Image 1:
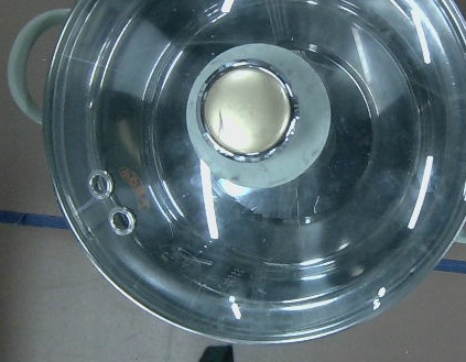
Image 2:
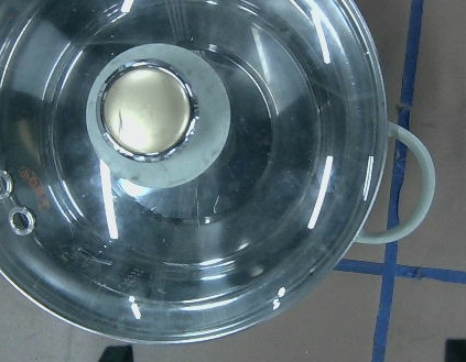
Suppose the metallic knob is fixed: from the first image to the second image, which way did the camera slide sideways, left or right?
Right
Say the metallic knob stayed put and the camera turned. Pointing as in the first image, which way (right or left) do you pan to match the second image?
Right
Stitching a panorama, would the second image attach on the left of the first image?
No
